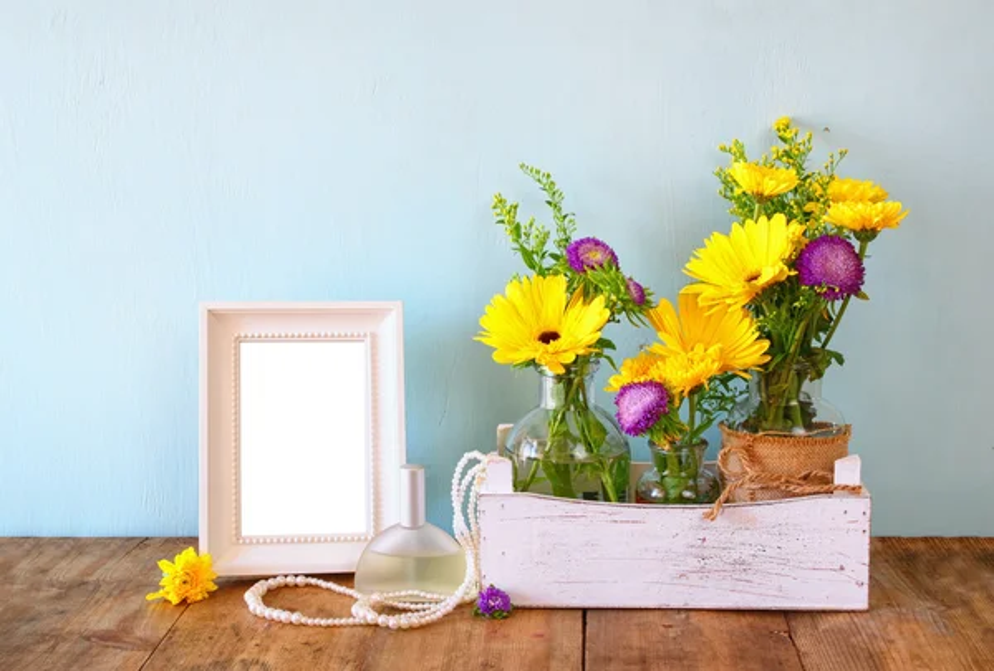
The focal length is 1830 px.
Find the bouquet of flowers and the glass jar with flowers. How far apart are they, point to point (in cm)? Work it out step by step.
Bouquet of flowers: at (562, 350), depth ≈ 136.4 cm
Glass jar with flowers: at (791, 294), depth ≈ 137.4 cm
Offset across the image ≈ 17.7 cm
Depth offset = 137.4 - 136.4 = 1.0 cm
Distance = √(offset across the image² + depth offset²) = √(17.7² + 1.0²) = 17.7 cm
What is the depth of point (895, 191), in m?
1.52
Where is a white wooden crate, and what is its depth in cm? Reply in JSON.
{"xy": [678, 549], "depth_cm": 135.8}
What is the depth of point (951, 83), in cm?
150.4
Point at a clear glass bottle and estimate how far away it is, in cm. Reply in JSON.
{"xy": [570, 441], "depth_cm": 139.8}
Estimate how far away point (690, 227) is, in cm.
152.4
